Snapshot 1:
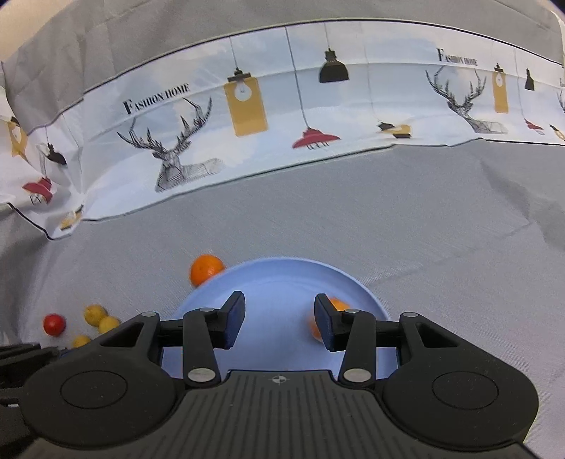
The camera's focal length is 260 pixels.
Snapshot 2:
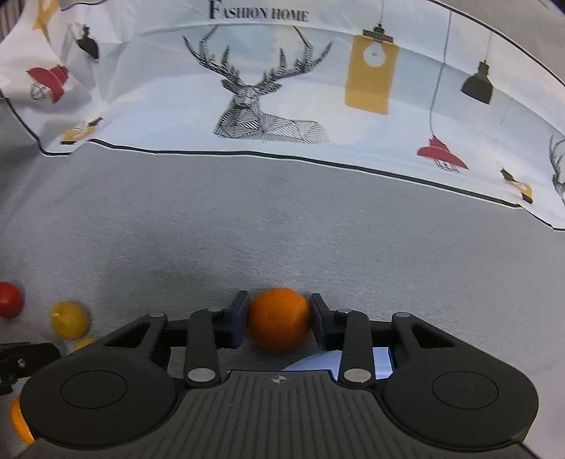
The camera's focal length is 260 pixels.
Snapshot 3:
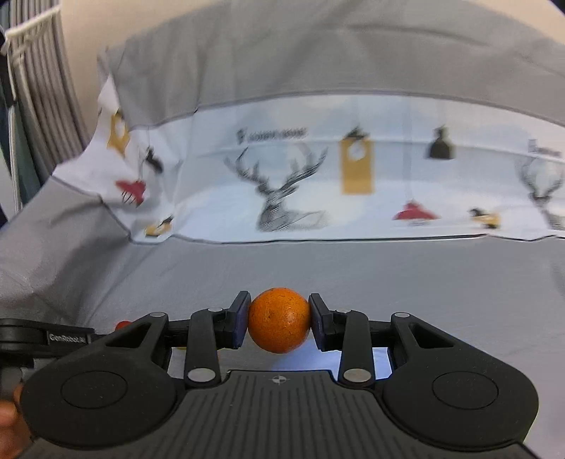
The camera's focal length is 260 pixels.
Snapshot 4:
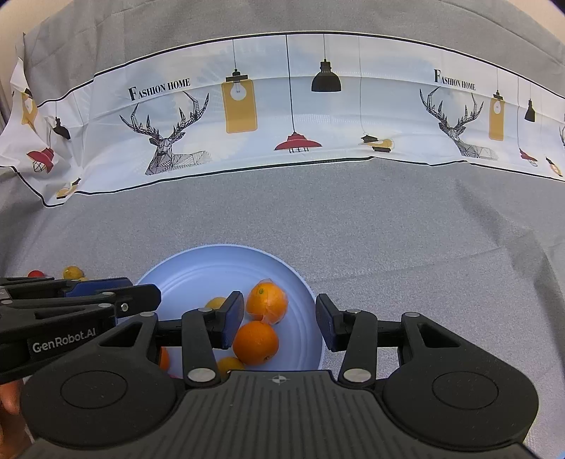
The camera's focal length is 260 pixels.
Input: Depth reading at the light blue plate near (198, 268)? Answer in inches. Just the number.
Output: 10.7
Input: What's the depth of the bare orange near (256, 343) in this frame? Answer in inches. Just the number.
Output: 7.6
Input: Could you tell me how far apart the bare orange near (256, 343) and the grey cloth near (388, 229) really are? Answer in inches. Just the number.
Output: 8.3
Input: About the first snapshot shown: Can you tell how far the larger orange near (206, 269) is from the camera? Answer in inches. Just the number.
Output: 10.1
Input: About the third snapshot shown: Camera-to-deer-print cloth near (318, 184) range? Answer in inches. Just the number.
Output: 19.4
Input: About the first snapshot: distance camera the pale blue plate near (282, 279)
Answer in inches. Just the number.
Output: 9.7
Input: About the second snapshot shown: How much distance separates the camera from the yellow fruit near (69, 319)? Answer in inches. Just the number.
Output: 4.7
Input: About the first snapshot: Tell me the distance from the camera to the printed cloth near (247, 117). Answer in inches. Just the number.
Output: 17.4
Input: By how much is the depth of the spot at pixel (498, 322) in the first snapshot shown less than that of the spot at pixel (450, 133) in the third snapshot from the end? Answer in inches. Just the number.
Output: 4.6
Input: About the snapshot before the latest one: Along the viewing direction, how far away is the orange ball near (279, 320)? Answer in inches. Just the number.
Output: 4.5
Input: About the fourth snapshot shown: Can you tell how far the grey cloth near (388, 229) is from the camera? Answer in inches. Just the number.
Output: 12.1
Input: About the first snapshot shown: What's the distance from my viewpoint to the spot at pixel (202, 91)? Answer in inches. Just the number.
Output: 15.9
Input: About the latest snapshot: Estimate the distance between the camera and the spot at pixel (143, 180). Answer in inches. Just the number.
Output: 16.0
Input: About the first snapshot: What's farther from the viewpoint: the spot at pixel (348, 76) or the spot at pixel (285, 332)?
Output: spot at pixel (348, 76)
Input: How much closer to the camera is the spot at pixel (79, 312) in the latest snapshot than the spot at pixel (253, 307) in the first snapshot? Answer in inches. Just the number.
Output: 6.2
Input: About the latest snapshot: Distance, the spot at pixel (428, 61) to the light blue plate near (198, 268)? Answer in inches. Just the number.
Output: 22.3
